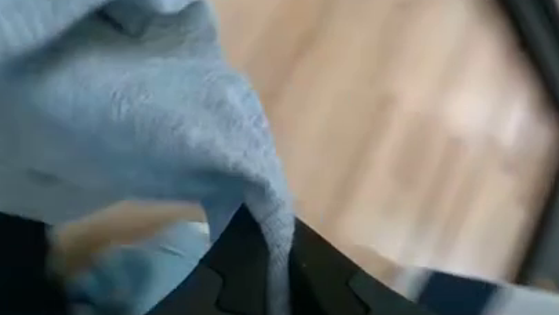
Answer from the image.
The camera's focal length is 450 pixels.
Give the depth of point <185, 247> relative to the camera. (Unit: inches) 9.4 inches
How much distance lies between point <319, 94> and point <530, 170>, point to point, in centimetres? 35.9 centimetres
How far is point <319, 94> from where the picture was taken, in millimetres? 342 millimetres
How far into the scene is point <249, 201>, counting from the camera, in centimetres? 10.3 centimetres
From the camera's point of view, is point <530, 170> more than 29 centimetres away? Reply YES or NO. YES
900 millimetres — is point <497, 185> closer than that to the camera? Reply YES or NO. YES
